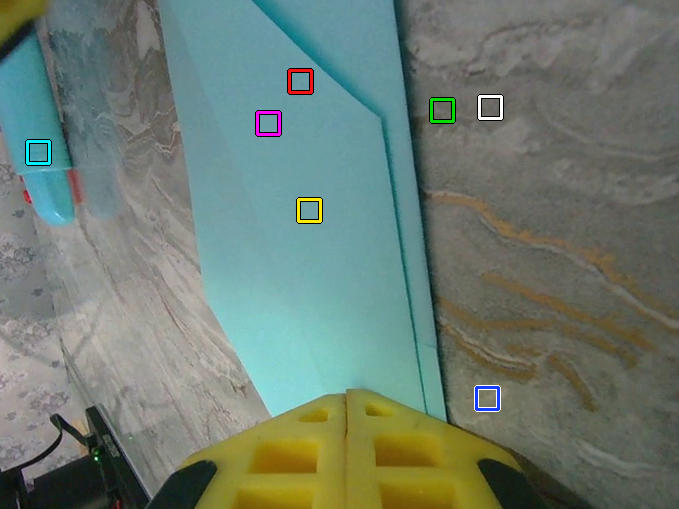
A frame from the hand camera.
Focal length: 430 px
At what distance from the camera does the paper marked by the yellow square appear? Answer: The paper marked by the yellow square sits about 91 millimetres away.
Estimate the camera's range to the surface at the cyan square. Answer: About 269 millimetres from the camera.
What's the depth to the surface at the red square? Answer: Depth: 84 millimetres.
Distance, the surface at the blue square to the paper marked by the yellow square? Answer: Around 50 millimetres, point to point.
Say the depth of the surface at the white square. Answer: About 58 millimetres from the camera.
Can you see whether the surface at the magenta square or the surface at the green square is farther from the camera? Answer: The surface at the magenta square is deeper.
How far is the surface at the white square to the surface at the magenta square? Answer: Roughly 53 millimetres.
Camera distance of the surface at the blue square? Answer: Estimated at 69 millimetres.
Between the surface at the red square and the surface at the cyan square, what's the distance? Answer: 263 millimetres
